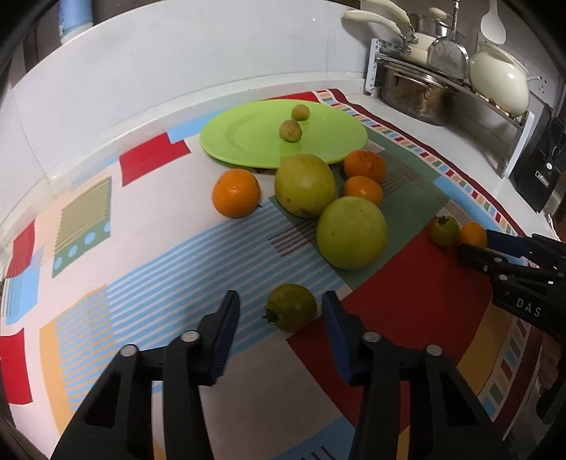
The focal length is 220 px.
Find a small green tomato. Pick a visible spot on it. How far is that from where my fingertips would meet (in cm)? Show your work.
Where the fingertips would meet: at (280, 296), depth ~ 13.1 cm
Small green tomato: at (291, 307), depth ~ 11.2 cm
Forward = object depth - fingertip depth = 11.2 - 13.1 = -1.9 cm
Right of the fingertips ~ 0.6 cm
Down from the fingertips ~ 0.1 cm
Distance = sqrt(forward**2 + right**2 + down**2) = sqrt((-1.9)**2 + 0.6**2 + 0.1**2) = 2.0 cm
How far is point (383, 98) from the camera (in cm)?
41.4
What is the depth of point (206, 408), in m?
0.09
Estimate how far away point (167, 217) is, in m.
0.18
